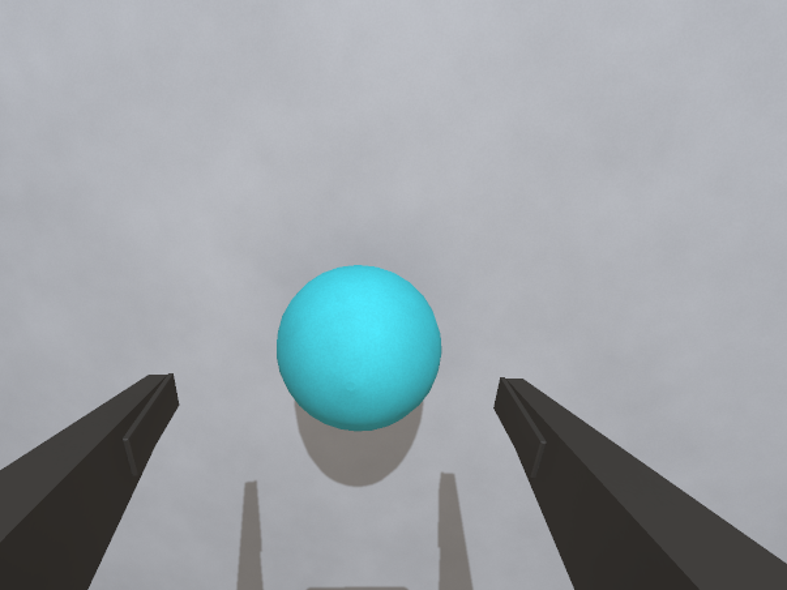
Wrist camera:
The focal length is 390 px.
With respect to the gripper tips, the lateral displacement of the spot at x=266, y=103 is 3 centimetres left.
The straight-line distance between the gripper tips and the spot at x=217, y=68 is 15 centimetres.
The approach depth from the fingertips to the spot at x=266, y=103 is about 9 centimetres.
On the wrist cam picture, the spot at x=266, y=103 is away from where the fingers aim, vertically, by 8 centimetres up.
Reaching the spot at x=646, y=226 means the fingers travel 13 centimetres right, 4 centimetres up and 7 centimetres forward.
